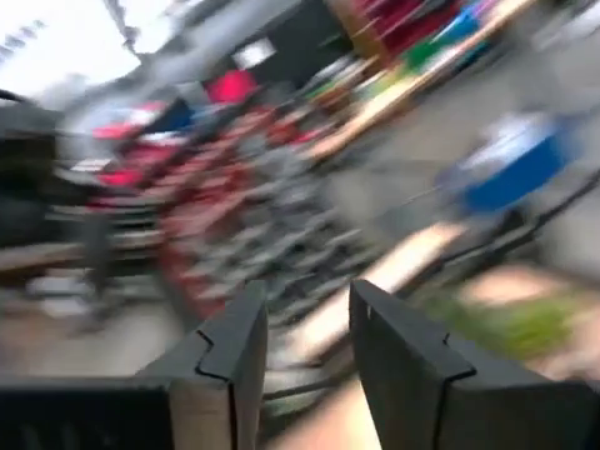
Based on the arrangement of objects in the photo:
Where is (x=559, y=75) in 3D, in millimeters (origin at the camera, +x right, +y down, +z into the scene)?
(1879, -1089, 3095)

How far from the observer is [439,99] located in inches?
167.43

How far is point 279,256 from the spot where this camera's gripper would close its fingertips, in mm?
1994

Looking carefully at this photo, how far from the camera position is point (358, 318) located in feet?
0.309

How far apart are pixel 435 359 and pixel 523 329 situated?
1.030 ft

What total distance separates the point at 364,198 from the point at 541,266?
2.868 meters

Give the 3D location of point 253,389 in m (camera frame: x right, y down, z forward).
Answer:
(-0.009, 0.032, 0.078)

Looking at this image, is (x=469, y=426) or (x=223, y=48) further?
(x=223, y=48)

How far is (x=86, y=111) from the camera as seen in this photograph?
3.955m

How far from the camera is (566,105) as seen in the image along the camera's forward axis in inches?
101.88

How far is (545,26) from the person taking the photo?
3.347m

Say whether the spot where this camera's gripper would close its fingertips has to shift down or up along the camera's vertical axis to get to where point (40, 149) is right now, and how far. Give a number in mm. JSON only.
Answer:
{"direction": "up", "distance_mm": 64}

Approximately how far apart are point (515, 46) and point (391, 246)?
1.448 m

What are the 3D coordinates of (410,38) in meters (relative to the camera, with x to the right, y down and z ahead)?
(1.089, -1.860, 4.113)

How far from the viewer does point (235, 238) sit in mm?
2043

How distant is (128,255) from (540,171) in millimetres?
2289

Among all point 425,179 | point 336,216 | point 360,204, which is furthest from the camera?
point 360,204

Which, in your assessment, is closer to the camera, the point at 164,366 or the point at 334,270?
the point at 164,366

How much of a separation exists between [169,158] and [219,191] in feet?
0.962

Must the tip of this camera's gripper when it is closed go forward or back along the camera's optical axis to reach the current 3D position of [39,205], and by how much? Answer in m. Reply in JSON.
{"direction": "forward", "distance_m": 0.125}

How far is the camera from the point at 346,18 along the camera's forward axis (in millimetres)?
4099

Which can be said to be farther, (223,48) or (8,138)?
(223,48)

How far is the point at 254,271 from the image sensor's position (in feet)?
6.809

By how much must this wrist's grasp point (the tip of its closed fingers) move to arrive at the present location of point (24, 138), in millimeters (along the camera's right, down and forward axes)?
(-160, -69, 109)

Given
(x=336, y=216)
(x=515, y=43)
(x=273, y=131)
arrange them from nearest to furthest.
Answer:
(x=273, y=131), (x=336, y=216), (x=515, y=43)

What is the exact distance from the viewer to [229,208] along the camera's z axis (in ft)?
6.603

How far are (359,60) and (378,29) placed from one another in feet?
1.108
